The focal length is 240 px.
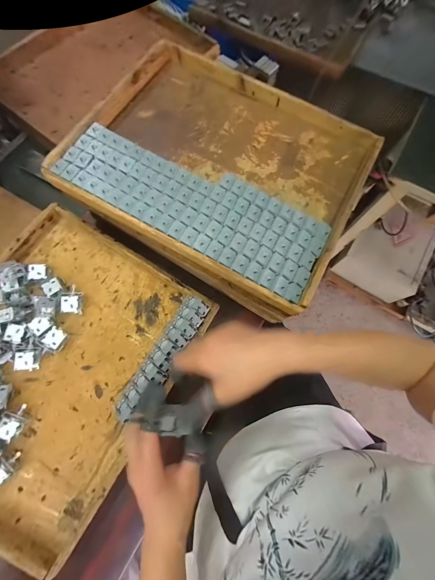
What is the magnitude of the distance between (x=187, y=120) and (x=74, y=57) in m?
0.432

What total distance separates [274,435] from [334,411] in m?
0.124

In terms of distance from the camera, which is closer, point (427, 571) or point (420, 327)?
point (427, 571)

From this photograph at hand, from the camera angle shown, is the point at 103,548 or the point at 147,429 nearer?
the point at 147,429

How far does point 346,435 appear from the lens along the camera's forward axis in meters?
0.391

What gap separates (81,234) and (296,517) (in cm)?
55.2

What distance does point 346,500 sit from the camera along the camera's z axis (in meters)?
0.207

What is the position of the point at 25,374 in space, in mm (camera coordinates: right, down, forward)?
(-340, 150, 430)

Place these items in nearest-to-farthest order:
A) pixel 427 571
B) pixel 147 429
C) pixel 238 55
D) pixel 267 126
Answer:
pixel 427 571, pixel 147 429, pixel 267 126, pixel 238 55

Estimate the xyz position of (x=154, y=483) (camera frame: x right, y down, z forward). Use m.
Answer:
(-0.067, 0.205, 0.258)

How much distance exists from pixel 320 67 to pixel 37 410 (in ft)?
3.312

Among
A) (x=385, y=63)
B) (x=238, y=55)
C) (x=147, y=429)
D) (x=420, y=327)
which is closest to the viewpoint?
(x=147, y=429)

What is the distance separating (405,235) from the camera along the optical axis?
3.308 feet

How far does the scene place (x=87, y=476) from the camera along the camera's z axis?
415mm

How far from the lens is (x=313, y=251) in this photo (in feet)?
1.337

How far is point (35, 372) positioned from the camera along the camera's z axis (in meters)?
0.433

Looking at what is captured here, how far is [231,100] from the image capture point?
1.656 ft

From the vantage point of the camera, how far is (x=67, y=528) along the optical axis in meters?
0.396

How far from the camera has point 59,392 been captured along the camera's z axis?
0.439 meters

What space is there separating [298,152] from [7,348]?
650 millimetres

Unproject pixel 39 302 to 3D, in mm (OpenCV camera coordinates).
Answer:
(-316, 22, 431)

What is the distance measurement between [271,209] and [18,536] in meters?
0.653

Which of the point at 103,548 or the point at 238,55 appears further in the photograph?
the point at 238,55
